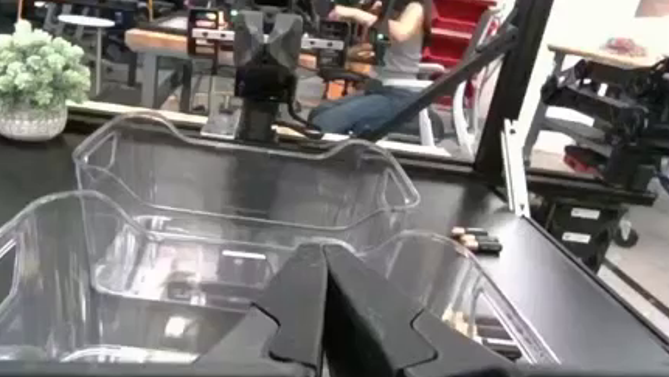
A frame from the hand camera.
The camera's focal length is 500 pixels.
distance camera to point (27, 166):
613 mm.
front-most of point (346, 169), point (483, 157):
Point (346, 169).
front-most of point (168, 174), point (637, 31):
Point (168, 174).
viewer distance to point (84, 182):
395 mm.
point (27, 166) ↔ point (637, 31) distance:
4121 mm.
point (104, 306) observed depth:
356 mm.
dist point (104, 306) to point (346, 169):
282 mm.
